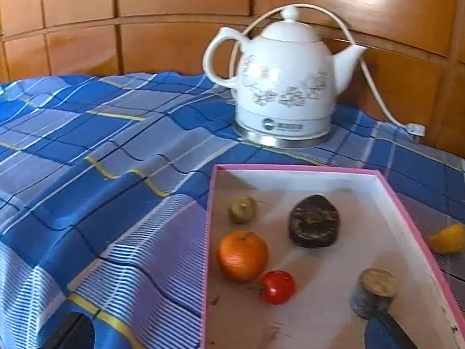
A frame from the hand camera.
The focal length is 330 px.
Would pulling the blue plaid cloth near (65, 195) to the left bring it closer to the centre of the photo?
No

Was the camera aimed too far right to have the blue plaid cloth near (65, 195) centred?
Yes

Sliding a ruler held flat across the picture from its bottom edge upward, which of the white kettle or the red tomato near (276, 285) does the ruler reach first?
The red tomato

